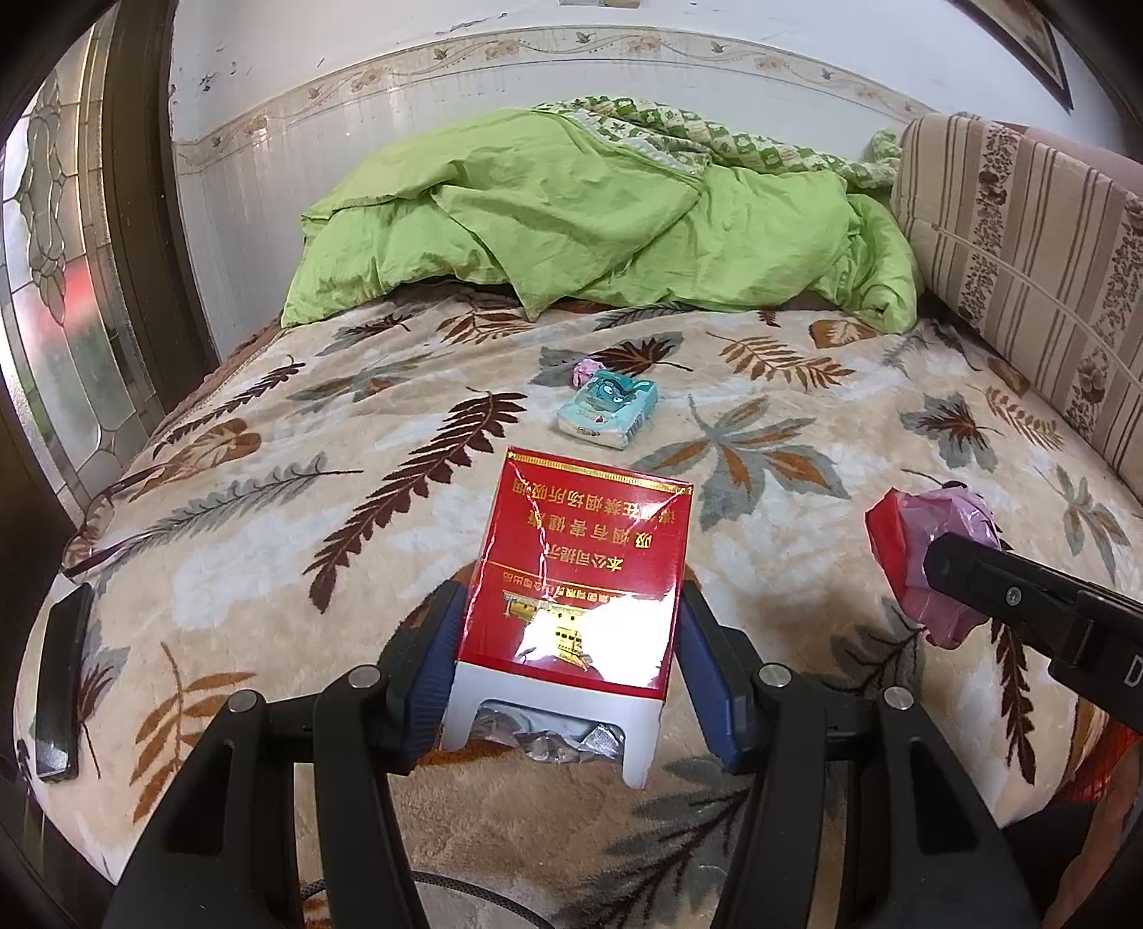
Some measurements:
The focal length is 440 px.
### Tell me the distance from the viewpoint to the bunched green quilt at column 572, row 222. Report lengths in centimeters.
Its depth is about 50.4 centimeters.

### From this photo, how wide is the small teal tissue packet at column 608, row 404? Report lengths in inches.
My estimate is 2.3 inches.

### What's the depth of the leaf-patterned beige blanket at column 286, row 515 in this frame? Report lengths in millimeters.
Close to 252 millimeters.

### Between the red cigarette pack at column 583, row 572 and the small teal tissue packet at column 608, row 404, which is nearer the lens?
Should be the red cigarette pack.

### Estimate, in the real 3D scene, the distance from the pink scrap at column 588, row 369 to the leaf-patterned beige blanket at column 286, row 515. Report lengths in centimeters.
The distance is about 26.4 centimeters.

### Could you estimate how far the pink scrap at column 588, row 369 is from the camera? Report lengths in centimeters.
36.5 centimeters, roughly.

